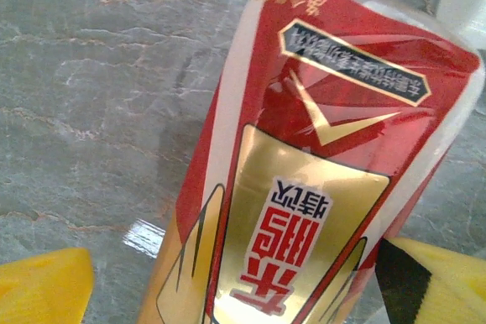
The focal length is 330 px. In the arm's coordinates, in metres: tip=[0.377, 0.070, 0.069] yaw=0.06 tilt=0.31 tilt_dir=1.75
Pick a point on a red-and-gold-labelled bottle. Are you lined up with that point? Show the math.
Red-and-gold-labelled bottle: pixel (300, 183)
Going straight down, the gripper lands at: (232, 255)
Gap right in the picture: about 0.018 m
Gap up in the picture: about 0.025 m
Picture right, in the arm's axes = (cos(yaw), sin(yaw)) = (cos(0.06), sin(0.06)) = (0.998, 0.060)
Picture up, in the arm's axes = (-sin(yaw), cos(yaw)) = (-0.060, 0.998)
Move = gap right * picture right + gap up * picture up = 0.018 * (0.998, 0.060) + 0.025 * (-0.060, 0.998) = (0.016, 0.026) m
Target = tip + move = (0.377, 0.070) + (0.016, 0.026) = (0.393, 0.096) m
Distance to move = sqrt(0.016^2 + 0.026^2) = 0.031 m
Lined up (within 0.02 m)? 0.031 >= 0.02, so no
